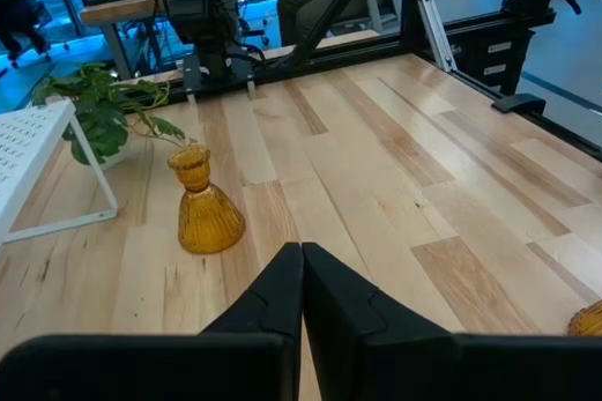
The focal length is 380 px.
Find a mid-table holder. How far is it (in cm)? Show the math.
Pixel: (203, 205)
Edge pixels: (173, 153), (222, 250)
Span in the image = sqrt((222 - 173)^2 + (250 - 153)^2) = 109 px
Actual span ≈ 10.5 cm
Depth = focal length * actual span / span in the image = 380 * 10.5 / 109 = 36.6 cm
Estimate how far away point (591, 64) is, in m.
2.317
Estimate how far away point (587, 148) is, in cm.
40.6
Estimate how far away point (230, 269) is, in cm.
35.2
